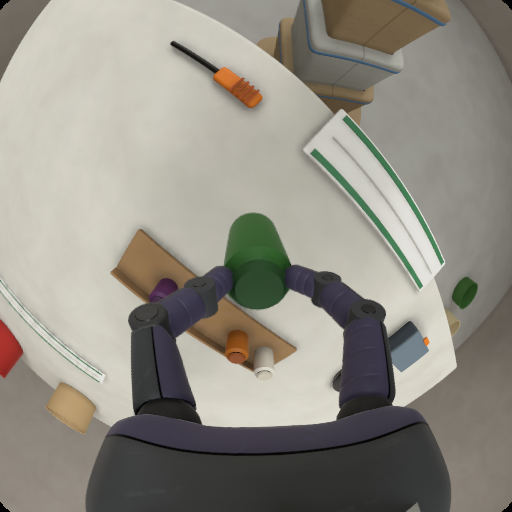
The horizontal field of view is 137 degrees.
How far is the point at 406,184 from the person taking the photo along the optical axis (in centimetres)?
109.5

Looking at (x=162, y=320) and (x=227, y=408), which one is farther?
(x=227, y=408)

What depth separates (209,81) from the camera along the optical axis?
29.4 centimetres

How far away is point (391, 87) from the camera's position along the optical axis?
32.93 inches

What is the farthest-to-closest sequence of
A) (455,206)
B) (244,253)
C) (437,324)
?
(455,206)
(437,324)
(244,253)

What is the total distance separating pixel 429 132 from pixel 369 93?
922 mm

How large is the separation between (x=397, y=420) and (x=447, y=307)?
8.312ft

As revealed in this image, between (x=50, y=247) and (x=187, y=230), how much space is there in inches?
18.26

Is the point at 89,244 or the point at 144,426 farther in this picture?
the point at 89,244

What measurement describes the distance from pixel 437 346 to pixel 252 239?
0.986 meters

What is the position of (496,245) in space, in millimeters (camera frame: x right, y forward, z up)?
(2645, 1267, 115)

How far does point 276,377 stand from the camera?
614mm

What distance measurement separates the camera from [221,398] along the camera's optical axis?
676mm

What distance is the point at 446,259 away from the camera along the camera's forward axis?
132.2 cm

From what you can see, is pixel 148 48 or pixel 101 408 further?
pixel 101 408

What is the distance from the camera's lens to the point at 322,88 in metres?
0.522

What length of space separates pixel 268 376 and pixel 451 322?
209.8 cm

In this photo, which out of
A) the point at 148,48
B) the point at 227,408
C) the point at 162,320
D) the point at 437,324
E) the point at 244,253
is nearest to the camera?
the point at 162,320

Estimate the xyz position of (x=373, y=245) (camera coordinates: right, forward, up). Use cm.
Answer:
(26.3, 43.0, 2.3)

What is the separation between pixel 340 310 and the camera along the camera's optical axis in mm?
94

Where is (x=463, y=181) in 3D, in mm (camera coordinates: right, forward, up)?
(1638, 1046, 588)

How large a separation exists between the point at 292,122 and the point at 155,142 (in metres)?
0.259

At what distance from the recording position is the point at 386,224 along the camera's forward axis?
15.63 inches
